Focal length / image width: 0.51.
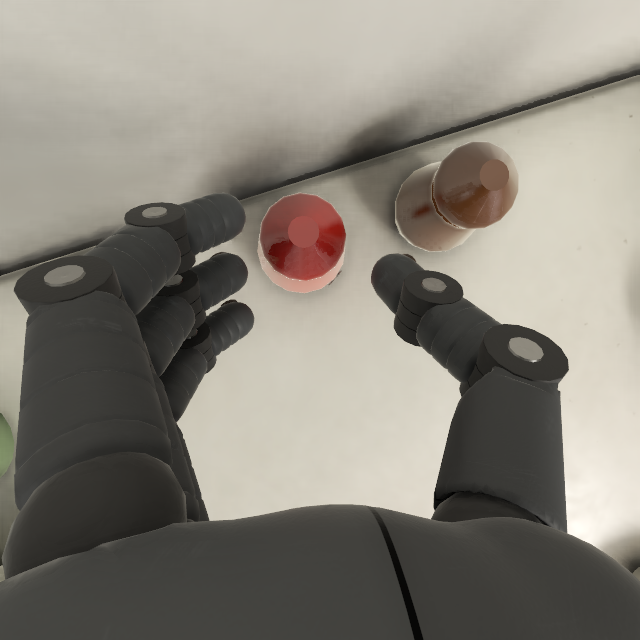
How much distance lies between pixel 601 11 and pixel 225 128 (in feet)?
0.50

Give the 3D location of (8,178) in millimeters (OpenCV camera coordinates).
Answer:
(-106, -48, 116)

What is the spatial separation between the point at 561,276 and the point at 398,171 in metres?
0.12

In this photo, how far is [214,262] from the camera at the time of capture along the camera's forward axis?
0.397ft

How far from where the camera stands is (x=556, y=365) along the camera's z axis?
0.284 ft

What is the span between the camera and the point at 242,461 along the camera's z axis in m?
0.21

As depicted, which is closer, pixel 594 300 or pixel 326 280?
pixel 326 280

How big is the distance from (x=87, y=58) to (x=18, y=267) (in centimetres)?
18.6

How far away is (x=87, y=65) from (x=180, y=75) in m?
0.02

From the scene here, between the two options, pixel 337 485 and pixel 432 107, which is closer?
pixel 432 107

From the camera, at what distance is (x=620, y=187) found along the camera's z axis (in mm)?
213

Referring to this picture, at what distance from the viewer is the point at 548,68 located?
17.1 cm

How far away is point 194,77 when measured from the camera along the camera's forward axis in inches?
3.82

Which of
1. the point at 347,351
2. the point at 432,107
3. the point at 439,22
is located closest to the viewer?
the point at 439,22

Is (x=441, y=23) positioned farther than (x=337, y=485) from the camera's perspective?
No

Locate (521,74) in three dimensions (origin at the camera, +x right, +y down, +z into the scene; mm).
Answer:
(99, -120, 167)

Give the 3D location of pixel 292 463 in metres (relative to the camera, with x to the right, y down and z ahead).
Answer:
(-0.017, 0.090, 0.214)

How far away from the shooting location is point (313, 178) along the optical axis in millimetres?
203

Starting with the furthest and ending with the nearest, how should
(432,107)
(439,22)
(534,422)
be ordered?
(432,107) > (439,22) > (534,422)

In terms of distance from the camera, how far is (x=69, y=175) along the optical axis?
0.414ft

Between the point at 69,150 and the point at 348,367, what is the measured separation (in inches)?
6.47

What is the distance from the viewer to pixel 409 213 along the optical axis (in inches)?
6.82

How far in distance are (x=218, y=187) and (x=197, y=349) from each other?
0.10 meters
